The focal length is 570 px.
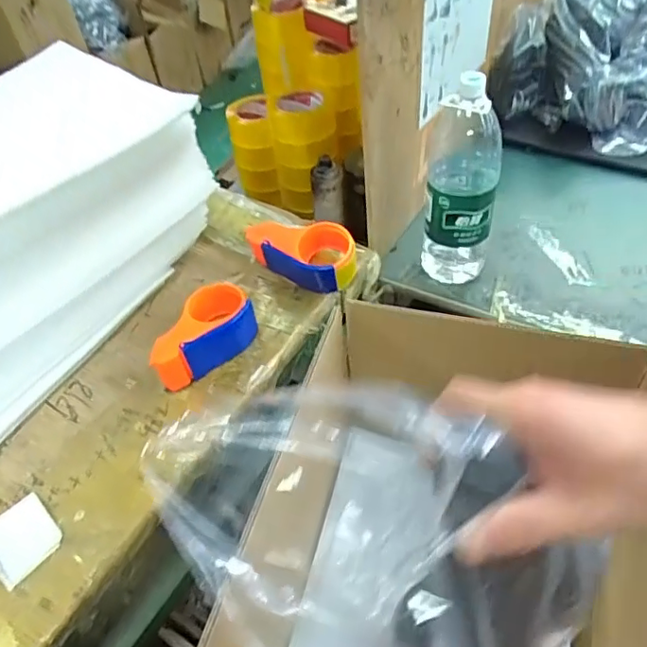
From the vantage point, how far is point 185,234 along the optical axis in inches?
34.55

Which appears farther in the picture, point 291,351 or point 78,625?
point 291,351

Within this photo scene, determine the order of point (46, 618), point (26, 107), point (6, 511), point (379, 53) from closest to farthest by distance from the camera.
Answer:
point (46, 618)
point (6, 511)
point (379, 53)
point (26, 107)

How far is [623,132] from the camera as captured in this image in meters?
1.20

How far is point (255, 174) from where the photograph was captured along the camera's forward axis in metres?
1.09

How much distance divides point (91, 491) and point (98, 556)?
0.272 ft

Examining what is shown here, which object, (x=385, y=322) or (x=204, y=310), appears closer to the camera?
(x=385, y=322)

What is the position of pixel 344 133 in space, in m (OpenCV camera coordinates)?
(0.037, -0.331, 1.004)

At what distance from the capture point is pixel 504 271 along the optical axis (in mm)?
962

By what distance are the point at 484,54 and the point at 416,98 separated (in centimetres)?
38.4

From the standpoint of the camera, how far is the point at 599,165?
3.801 ft

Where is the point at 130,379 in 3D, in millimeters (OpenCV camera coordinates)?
(-254, 74, 755)

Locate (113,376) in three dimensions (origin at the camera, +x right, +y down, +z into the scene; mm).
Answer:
(-278, 71, 764)

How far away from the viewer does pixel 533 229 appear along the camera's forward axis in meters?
1.04

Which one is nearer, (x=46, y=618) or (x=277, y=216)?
(x=46, y=618)

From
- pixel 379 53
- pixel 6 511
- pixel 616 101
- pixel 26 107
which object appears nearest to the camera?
pixel 6 511

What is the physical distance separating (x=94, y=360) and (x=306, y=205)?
476 millimetres

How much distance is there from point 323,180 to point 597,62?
0.70 m

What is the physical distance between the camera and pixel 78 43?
228.7 centimetres

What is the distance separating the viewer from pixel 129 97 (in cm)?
75.4

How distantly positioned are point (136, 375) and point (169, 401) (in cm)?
6.9

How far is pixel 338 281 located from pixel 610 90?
0.83 metres

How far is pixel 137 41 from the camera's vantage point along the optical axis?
2550 millimetres
